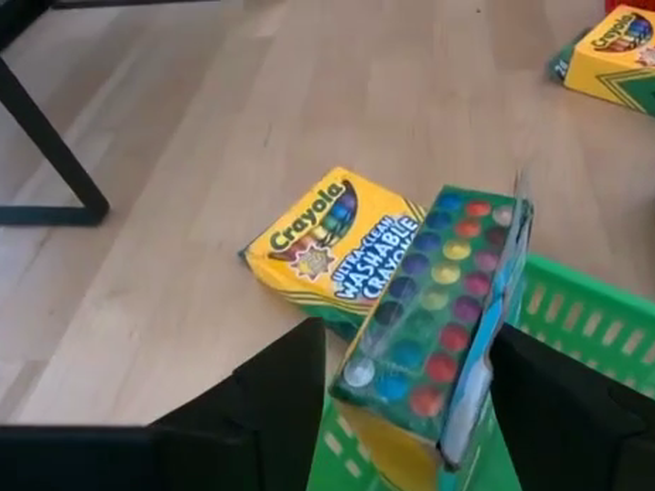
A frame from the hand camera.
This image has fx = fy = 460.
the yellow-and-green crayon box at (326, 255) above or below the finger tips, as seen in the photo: Above.
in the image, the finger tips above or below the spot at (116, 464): Above.
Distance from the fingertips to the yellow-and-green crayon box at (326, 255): 5.0 inches.
